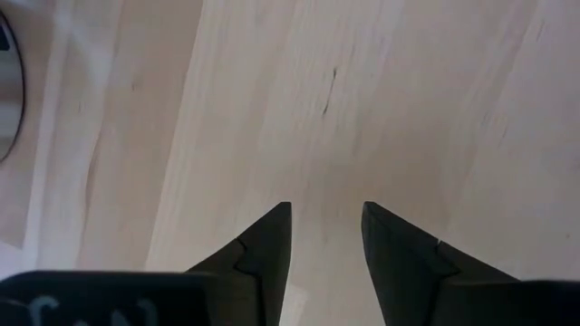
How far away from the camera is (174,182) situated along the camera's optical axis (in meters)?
0.157

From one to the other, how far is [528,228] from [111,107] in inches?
8.29

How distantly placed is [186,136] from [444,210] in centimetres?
12.9

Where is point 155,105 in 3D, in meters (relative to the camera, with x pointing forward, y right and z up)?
(0.155, -0.073, 0.032)

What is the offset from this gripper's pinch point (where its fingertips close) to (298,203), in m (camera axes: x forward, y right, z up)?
(0.032, -0.007, 0.001)

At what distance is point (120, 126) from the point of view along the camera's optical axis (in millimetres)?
161

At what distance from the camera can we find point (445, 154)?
124 millimetres

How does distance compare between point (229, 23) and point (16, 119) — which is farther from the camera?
point (16, 119)

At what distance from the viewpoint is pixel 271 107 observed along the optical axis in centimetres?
14.0

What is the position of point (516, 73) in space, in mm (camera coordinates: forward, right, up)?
(115, 88, 37)

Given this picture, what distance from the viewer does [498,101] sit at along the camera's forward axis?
0.117 metres

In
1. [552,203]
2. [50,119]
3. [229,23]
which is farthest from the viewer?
[50,119]

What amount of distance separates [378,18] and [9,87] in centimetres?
21.0

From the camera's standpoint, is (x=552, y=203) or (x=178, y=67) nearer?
(x=552, y=203)

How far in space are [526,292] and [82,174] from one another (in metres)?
0.204

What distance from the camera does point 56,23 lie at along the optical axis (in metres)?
0.166

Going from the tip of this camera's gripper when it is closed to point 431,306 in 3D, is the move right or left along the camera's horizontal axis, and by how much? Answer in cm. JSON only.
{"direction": "right", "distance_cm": 1.8}

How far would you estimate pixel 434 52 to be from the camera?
0.121 metres

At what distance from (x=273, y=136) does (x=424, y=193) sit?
0.240 ft

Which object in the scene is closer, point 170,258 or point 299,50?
point 299,50

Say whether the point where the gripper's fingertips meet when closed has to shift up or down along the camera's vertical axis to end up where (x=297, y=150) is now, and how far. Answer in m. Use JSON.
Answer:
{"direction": "up", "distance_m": 0.026}

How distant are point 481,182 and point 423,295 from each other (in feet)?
0.268

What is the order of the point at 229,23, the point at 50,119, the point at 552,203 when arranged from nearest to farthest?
the point at 552,203 → the point at 229,23 → the point at 50,119

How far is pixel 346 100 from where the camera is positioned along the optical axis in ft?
0.431

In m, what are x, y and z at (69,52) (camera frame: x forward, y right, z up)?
(0.165, -0.127, 0.065)

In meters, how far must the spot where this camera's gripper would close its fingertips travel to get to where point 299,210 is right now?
0.033

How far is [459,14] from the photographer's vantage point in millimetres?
118
